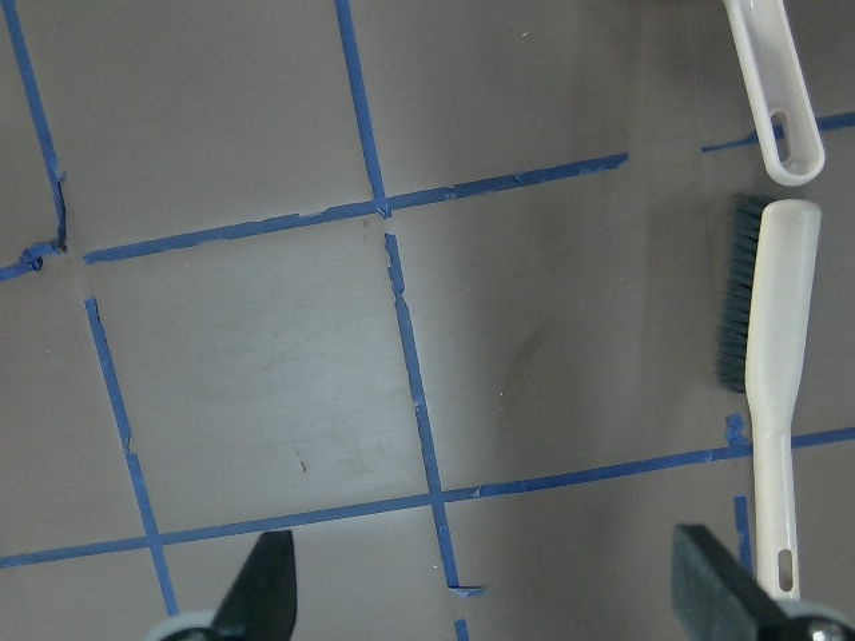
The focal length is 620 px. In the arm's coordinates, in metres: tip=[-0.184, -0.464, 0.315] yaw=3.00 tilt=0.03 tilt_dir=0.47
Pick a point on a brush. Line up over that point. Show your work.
Brush: pixel (774, 402)
Spot straight below the gripper: (461, 341)
Gap right in the image ≈ 0.213 m
Gap up in the image ≈ -0.036 m
Image right, in the arm's axes = (cos(yaw), sin(yaw)) = (cos(3.00), sin(3.00)) = (-0.990, 0.141)
Image up, in the arm's axes = (-sin(yaw), cos(yaw)) = (-0.141, -0.990)
Move = gap right × image right + gap up × image up = 0.213 × (-0.990, 0.141) + (-0.036) × (-0.141, -0.990) = (-0.206, 0.066) m
New position = tip + move = (-0.184, -0.464) + (-0.206, 0.066) = (-0.390, -0.398) m
Length of the move = √((-0.206)² + 0.066²) = 0.216 m
Lined up to begin with (within 0.02 m)? 0.216 ≥ 0.02, so no
